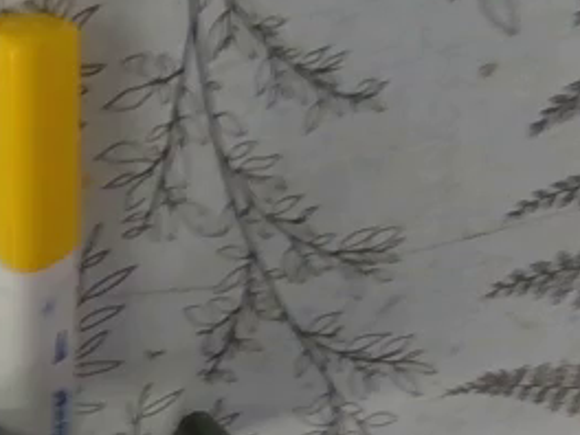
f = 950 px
Q: Looking at this photo, what's the depth of pixel (431,132)? Answer in inches.
A: 5.4
Q: What distance separates pixel (99,218) from the camera? Answer in inches.
A: 5.1
Q: Estimate the real-world distance between pixel (139,119) and pixel (185,1). Answer in inches.
A: 0.6
Q: Estimate the distance from the camera to pixel (357,176). Answer in inches.
A: 5.4
Q: Please tell me the depth of pixel (139,119) as seen from the camera. Answer in inches.
A: 5.0
Q: Find the distance between pixel (451,205) and the camera. Answer in inches.
A: 5.6
Q: What's the spatial distance between pixel (67,319) and pixel (357,176)? Answer in inches.
A: 1.8
Q: How far off is pixel (67,319) from whoever took this picture? Answer in inches.
A: 5.1
